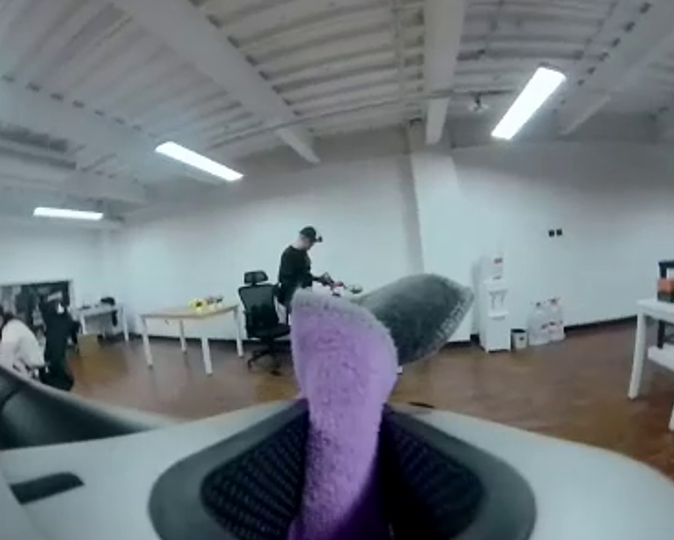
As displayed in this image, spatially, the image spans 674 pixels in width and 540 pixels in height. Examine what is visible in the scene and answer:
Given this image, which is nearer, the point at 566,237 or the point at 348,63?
the point at 348,63

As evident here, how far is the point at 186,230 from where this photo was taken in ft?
13.98

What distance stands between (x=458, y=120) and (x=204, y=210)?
3948 mm

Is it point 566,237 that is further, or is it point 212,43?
point 566,237

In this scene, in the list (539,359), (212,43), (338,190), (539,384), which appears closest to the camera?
(212,43)

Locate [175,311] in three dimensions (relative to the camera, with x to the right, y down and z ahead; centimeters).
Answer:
(-211.5, 55.0, 333.0)

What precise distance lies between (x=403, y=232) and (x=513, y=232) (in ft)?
4.63

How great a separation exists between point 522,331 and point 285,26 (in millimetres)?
3866

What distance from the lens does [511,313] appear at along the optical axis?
3107mm

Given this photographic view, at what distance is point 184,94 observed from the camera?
2192mm

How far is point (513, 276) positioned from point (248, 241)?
3667 millimetres

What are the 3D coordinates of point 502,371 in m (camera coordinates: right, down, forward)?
(1.632, 1.025, 2.415)

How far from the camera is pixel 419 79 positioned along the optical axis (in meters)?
2.32

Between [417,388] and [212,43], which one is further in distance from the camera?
[417,388]

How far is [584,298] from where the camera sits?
287.6 cm

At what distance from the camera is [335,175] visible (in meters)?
3.66

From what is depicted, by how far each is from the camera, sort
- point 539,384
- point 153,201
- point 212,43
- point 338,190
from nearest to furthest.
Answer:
point 212,43 < point 539,384 < point 338,190 < point 153,201

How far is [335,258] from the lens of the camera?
374.5 centimetres

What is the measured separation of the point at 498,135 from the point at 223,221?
12.593ft

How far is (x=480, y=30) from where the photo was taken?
1.58m

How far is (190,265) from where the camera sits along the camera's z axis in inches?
168.19

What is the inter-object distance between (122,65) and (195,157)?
1.06 m

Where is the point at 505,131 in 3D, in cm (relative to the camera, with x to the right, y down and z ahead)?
(159.9, -130.9, 219.3)
